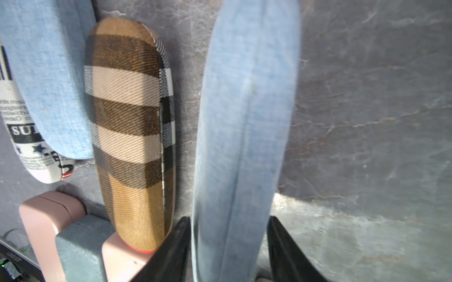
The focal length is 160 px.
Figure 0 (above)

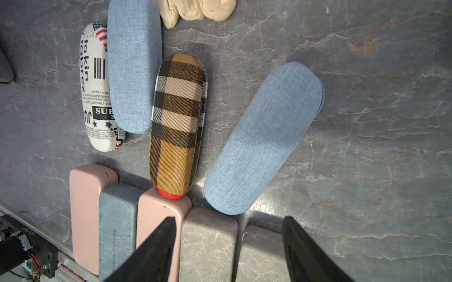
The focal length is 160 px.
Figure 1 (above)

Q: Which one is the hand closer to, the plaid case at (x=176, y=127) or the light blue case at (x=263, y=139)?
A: The light blue case
